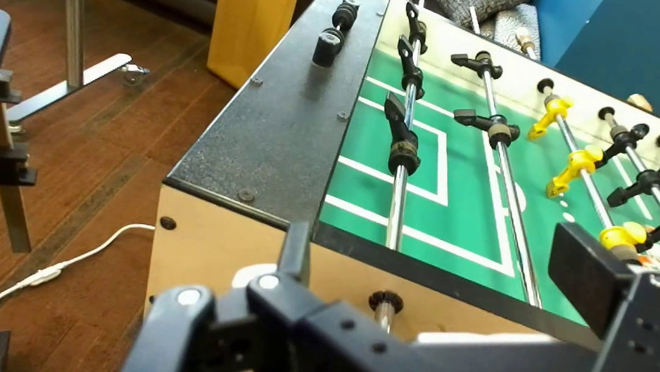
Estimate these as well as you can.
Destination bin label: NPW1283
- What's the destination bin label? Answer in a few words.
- NPW1283
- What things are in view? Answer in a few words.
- Foosball table, metal rods, player figures, white cable, gripper
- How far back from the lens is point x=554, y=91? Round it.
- Roughly 1.00m
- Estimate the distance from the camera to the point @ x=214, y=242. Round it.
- Roughly 0.37m
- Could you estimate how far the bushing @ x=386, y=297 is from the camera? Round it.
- Roughly 0.36m
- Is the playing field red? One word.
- No
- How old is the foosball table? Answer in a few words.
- Can't tell from the photo
